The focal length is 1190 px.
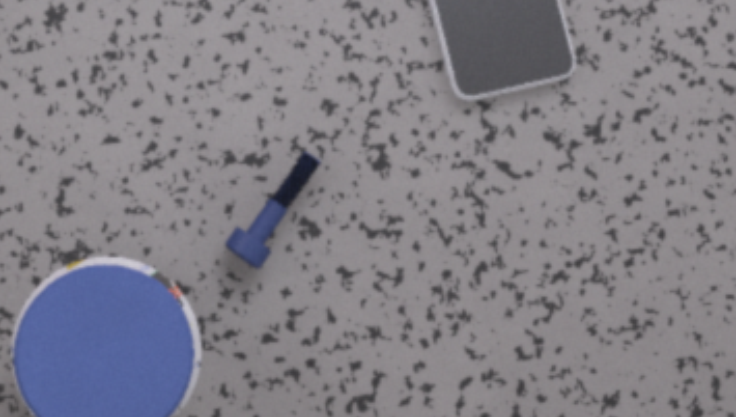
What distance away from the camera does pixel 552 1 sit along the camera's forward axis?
0.654 m

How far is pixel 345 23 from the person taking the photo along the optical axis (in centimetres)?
64.3

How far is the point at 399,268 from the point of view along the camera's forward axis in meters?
0.640

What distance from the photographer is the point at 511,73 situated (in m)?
0.648

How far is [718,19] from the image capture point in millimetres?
678

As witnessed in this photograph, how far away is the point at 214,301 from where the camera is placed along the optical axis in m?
0.623

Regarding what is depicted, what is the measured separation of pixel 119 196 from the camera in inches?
24.31
